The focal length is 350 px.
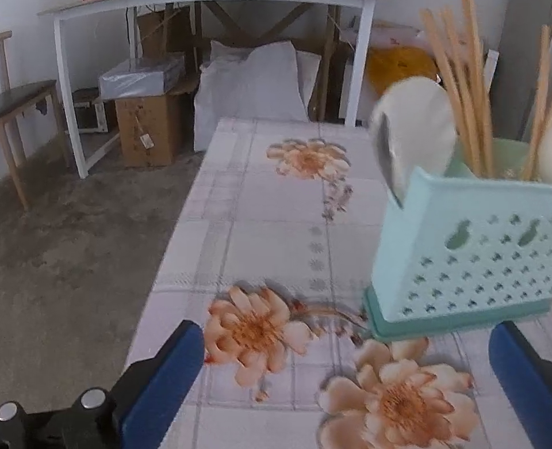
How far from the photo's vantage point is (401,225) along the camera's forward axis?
0.199 metres

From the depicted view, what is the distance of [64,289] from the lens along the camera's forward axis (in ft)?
2.812

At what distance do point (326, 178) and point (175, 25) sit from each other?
1.640 m

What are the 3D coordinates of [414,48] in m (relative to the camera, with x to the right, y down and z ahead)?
(0.654, -0.889, 1.504)

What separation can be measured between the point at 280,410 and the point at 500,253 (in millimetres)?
174

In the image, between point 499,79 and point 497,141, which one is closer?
point 497,141

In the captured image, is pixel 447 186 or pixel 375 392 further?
pixel 375 392

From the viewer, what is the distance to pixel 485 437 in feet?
0.558

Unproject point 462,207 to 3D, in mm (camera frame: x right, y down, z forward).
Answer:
(98, -9, 168)

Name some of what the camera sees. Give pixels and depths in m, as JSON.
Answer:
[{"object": "utensil caddy", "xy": [486, 245], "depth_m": 0.188}, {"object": "floral counter", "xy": [250, 210], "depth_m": 0.368}]

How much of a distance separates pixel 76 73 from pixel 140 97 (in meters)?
0.902

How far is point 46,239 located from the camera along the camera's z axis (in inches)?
39.88

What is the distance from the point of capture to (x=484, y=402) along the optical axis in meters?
0.191

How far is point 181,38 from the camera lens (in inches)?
66.39

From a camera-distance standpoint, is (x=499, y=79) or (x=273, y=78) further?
(x=499, y=79)

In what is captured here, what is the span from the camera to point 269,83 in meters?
1.389

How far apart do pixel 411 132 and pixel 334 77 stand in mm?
1547

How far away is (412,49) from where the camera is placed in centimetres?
148.8
